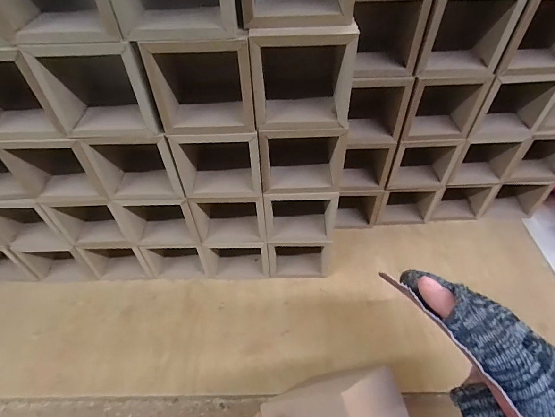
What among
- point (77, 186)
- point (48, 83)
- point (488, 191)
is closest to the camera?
point (48, 83)

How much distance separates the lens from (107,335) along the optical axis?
327mm

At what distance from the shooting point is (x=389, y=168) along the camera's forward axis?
34.2cm

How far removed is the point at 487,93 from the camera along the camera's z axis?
0.288 metres

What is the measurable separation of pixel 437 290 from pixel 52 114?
25.7 cm

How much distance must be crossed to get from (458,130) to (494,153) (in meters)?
0.074

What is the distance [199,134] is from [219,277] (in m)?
0.181

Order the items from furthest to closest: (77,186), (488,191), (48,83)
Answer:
(488,191) → (77,186) → (48,83)

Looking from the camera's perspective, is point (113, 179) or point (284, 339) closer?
point (113, 179)

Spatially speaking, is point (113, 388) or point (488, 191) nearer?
point (113, 388)

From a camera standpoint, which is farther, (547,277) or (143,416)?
(547,277)

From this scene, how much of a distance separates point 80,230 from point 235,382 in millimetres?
197

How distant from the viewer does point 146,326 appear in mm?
332

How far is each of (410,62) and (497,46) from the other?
6.3cm

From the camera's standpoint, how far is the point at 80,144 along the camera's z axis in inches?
9.41

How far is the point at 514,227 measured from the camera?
0.400 meters

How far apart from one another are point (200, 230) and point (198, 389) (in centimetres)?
13.5

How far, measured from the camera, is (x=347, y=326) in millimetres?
328

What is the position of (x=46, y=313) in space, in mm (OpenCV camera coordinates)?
(-231, 105, 348)

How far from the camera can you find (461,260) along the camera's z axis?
14.40 inches

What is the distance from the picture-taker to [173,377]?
0.991 ft

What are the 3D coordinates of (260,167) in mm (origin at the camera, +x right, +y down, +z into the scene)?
(-13, -31, 260)

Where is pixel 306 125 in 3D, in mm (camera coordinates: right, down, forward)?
(20, -56, 234)
